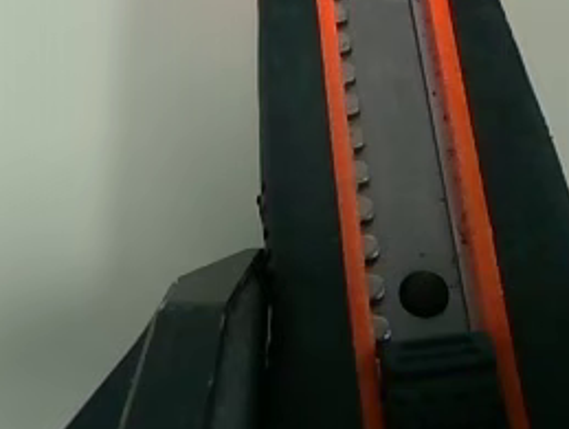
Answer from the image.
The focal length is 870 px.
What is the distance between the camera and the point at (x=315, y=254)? Around 88 mm
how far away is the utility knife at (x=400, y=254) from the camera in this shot Around 91 mm
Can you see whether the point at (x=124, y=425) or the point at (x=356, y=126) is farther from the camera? The point at (x=356, y=126)
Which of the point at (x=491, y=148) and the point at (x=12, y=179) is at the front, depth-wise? The point at (x=491, y=148)
